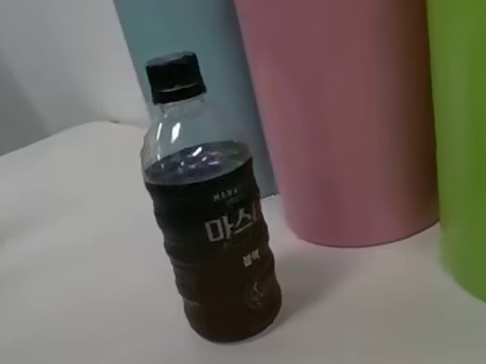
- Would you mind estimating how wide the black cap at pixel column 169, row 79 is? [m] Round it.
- 0.03 m
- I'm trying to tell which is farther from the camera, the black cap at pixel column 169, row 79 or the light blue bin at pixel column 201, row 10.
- the light blue bin
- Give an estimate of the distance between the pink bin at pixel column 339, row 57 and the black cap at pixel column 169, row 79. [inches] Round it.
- 5 in
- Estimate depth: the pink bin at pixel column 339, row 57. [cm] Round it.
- 35 cm
